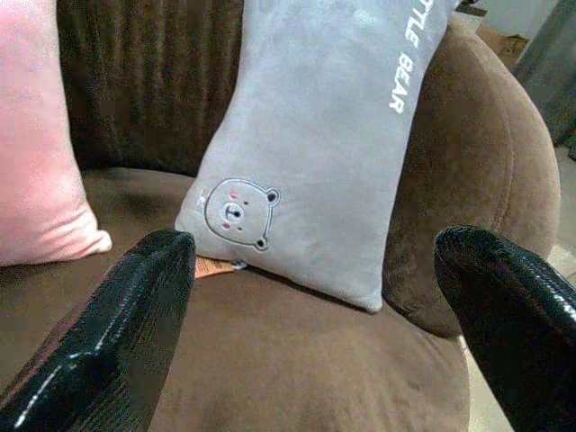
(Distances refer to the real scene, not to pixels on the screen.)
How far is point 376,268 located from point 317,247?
0.267ft

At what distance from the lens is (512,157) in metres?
0.41

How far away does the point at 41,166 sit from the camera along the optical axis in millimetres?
368

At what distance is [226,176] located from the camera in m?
0.42

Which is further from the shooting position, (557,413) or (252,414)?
(252,414)

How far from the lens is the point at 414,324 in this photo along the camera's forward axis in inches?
19.24

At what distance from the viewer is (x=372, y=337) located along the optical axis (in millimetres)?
439

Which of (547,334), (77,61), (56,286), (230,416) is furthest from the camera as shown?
(77,61)

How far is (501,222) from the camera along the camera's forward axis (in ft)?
1.33

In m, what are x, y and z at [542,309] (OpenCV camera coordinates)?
(0.044, 0.017, 0.064)

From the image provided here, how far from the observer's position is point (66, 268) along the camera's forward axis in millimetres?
397

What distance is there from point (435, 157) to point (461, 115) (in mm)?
59

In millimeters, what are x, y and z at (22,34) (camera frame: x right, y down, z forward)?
(-251, -165, 343)

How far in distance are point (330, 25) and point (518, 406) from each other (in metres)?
0.40

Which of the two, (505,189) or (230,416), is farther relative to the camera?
(505,189)

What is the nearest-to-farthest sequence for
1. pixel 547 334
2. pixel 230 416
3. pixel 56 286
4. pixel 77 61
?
pixel 547 334, pixel 230 416, pixel 56 286, pixel 77 61

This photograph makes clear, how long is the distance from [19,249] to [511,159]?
54.0cm

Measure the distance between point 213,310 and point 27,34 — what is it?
0.33m

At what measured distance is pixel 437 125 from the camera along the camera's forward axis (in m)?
0.45

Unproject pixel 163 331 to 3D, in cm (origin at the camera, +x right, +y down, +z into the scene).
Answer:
(-2.7, 2.6, 7.9)

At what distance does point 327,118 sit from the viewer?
39.6cm

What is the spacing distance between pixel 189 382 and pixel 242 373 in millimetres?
50

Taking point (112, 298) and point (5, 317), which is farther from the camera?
point (5, 317)
